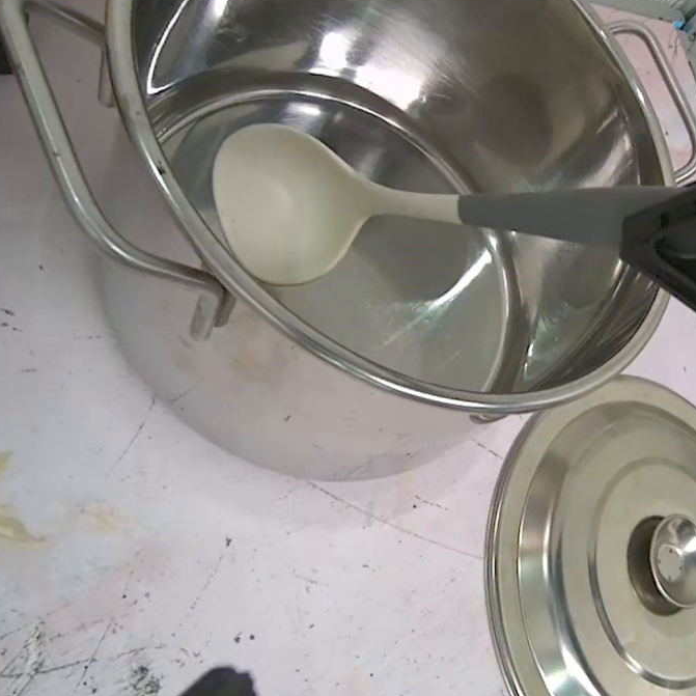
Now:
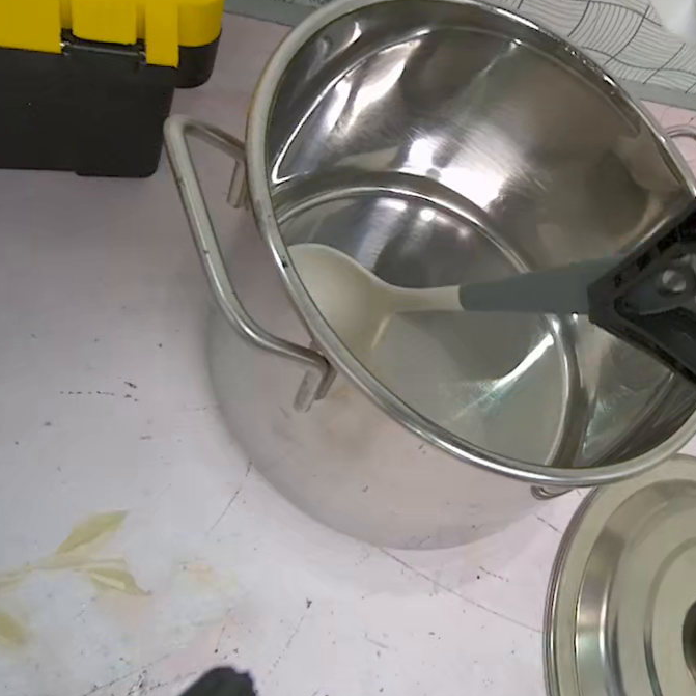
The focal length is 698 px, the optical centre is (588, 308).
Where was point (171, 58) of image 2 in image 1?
out of view
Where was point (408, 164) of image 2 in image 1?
[319, 63]
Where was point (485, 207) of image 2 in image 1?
[409, 112]
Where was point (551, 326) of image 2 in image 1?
[487, 239]
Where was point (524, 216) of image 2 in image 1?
[451, 121]
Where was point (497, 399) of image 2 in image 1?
[433, 322]
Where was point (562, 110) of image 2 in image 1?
[491, 5]
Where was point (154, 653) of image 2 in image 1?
[51, 603]
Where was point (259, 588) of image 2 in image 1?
[171, 528]
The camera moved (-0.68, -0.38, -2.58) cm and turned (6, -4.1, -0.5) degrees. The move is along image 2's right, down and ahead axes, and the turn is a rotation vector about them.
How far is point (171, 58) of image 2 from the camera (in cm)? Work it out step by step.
Same point in image 1: out of view, so can't triangulate
Estimated depth ≈ 31.5 cm
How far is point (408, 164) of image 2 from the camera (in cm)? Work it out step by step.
Same point in image 1: (319, 63)
Lens distortion: small, but non-square pixels can throw off triangulation
Estimated depth ≈ 49.8 cm
